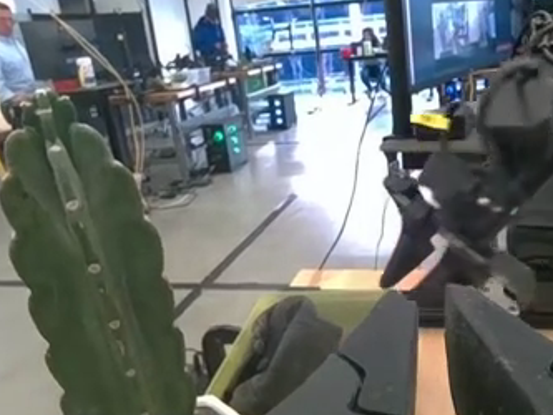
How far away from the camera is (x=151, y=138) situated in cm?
507.7

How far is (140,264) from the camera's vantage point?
29.9 centimetres

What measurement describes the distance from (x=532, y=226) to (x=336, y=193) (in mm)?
3559

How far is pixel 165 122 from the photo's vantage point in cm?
509.4

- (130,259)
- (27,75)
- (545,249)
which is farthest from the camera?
(27,75)

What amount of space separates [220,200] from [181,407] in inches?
161.50

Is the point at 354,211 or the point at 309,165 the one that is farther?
the point at 309,165

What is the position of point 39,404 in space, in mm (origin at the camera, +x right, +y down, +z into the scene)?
(-878, 743, 2208)

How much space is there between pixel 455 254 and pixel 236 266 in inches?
107.41

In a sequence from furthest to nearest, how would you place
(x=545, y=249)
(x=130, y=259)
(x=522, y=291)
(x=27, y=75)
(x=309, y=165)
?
(x=309, y=165), (x=27, y=75), (x=545, y=249), (x=522, y=291), (x=130, y=259)

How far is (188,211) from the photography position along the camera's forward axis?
4.234 meters

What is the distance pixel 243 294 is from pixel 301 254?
0.518 metres

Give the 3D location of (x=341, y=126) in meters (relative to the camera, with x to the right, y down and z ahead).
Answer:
(0.703, -0.862, 5.739)

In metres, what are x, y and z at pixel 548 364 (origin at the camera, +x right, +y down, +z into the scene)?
(0.035, 0.021, 0.065)

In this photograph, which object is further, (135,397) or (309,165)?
(309,165)

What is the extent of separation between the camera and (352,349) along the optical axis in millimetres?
75

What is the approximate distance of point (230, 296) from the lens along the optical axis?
277.1 cm

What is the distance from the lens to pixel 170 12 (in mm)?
5885

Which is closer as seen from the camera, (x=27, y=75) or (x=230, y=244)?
(x=230, y=244)

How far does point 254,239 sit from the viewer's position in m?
3.492

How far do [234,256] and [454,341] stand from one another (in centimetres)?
319.8

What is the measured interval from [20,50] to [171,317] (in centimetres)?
462.2

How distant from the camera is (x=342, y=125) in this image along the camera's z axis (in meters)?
5.727
